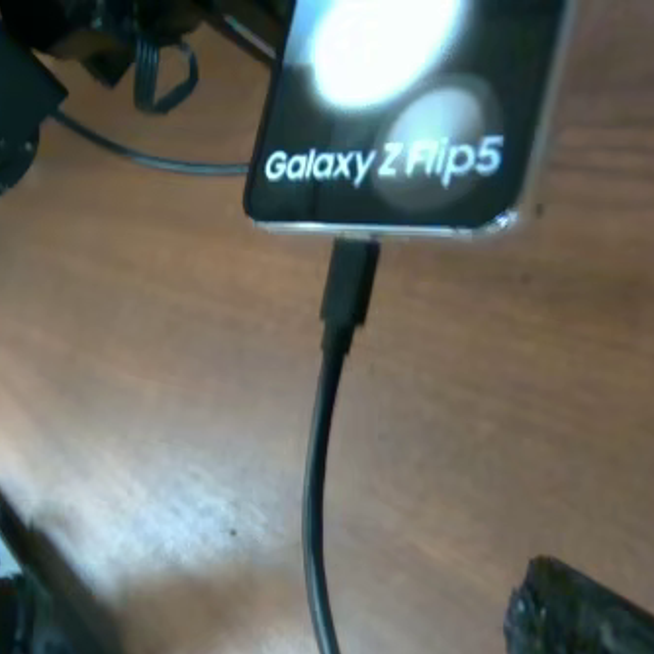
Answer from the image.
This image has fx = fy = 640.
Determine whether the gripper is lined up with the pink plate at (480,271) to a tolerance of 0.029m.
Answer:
This photo doesn't show any pink plate.
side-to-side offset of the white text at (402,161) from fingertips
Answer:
My estimate is 0.030m right.
